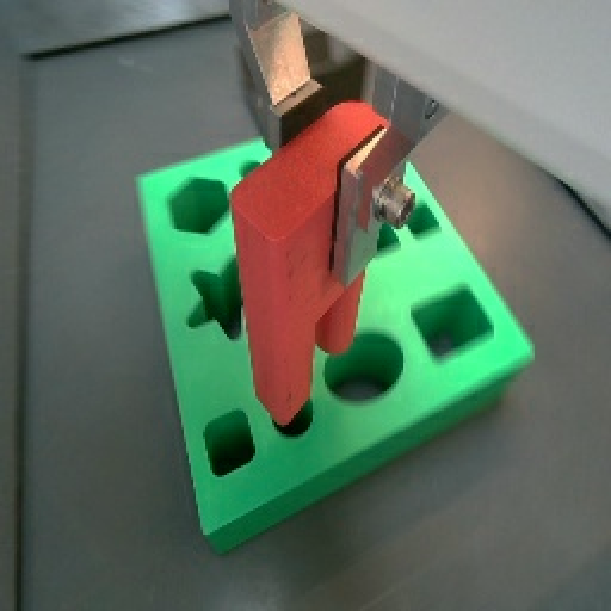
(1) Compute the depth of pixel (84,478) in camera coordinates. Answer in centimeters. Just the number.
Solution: 25
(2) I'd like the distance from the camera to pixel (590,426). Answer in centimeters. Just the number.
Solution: 28
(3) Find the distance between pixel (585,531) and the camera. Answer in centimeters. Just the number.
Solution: 25
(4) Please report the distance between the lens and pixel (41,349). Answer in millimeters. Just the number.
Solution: 297
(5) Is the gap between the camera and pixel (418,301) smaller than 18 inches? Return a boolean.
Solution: true
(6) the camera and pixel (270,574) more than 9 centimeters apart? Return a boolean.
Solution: true
